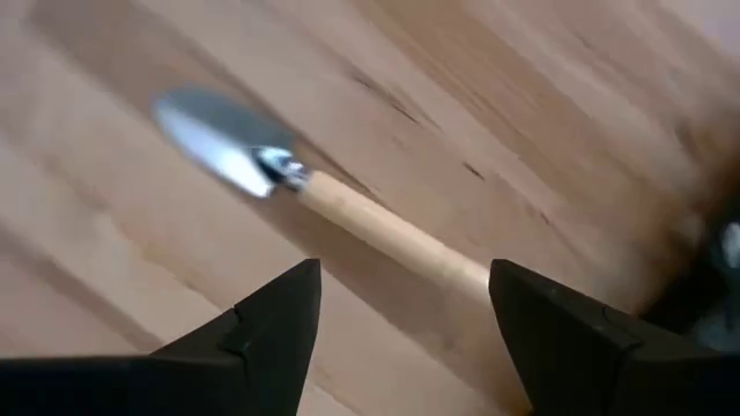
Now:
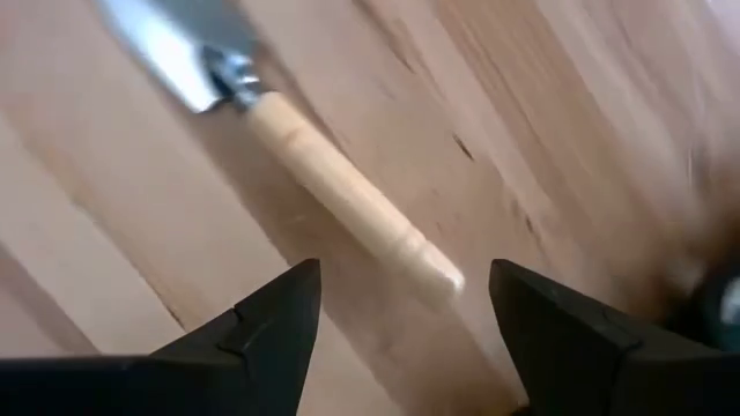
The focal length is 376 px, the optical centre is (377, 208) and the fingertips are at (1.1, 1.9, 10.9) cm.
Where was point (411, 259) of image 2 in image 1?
[455, 275]
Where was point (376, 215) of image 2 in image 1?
[416, 246]
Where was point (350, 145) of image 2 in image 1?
[383, 192]
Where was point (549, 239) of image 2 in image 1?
[565, 226]
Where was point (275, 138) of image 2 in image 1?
[325, 204]
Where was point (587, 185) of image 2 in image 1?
[588, 174]
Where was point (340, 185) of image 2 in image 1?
[384, 230]
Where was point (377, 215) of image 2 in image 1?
[417, 246]
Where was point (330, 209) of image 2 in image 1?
[382, 251]
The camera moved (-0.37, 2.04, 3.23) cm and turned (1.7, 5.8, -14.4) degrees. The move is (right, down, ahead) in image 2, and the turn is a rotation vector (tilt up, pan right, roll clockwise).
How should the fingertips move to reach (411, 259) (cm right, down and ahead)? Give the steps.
In image 1: (455, 275)
Lens distortion: small
With the camera's turn undone = (455, 275) rotated by (-1.7, -5.8, 14.4) degrees = (397, 298)
Shift in y = 298 - 259 = 39 px
Pixels from centre = 298 - 208 = 90 px
Depth = (focal length * move down - pixels from centre * move ahead) / shift = (376 * 2.04 - 90 * 3.23) / 39 = (767.04 - 290.7) / 39 = 476.34 / 39 = 12.2 cm
Right of the camera = (x - centre x) * depth / focal length = (411 - 377) * 12.2 / 376 = 1.1 cm
Down from the camera = (y - centre y) * depth / focal length = (259 - 208) * 12.2 / 376 = 1.7 cm
From the fingertips = (right, down, depth) - fingertips = (1.1, 1.7, 12.2) - (1.1, 1.9, 10.9) = (0.0, -0.2, 1.3) cm
Would the fingertips close on that exact spot? maybe
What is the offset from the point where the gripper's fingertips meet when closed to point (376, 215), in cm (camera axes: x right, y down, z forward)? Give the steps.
In image 1: (416, 246)
Lens distortion: small
With the camera's turn undone = (416, 246) rotated by (-1.7, -5.8, 14.4) degrees = (366, 261)
Shift in y = 261 - 215 = 46 px
Pixels from centre = 261 - 208 = 53 px
Depth = (focal length * move down - pixels from centre * move ahead) / shift = (376 * 2.04 - 53 * 3.23) / 46 = (767.04 - 171.19) / 46 = 595.85 / 46 = 13.0 cm
Right of the camera = (x - centre x) * depth / focal length = (376 - 377) * 13.0 / 376 = 0.0 cm
Down from the camera = (y - centre y) * depth / focal length = (215 - 208) * 13.0 / 376 = 0.2 cm
From the fingertips = (right, down, depth) - fingertips = (0.0, 0.2, 13.0) - (1.1, 1.9, 10.9) = (-1.1, -1.7, 2.1) cm
Would the fingertips close on that exact spot? no
